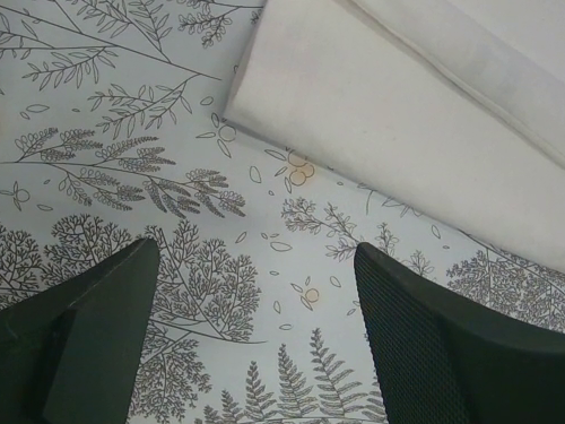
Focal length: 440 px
Report the point-to-point distance between the spot at pixel (544, 287) and the spot at pixel (68, 26). [m] Number only.
0.291
Report the point-to-point distance between the spot at pixel (486, 346) and the spot at pixel (140, 185). [m] Number only.
0.170
Report the point-to-point distance between the spot at pixel (190, 416) and the spot at pixel (335, 130). [m] Number only.
0.163
What's the depth of the spot at pixel (190, 416) in this frame, in m? Number only.
0.228
I want to know how far the spot at pixel (486, 346) is from the camera. [m] Number only.
0.067
At what distance from the camera does the spot at pixel (140, 185) appear, in m? Number only.
0.204
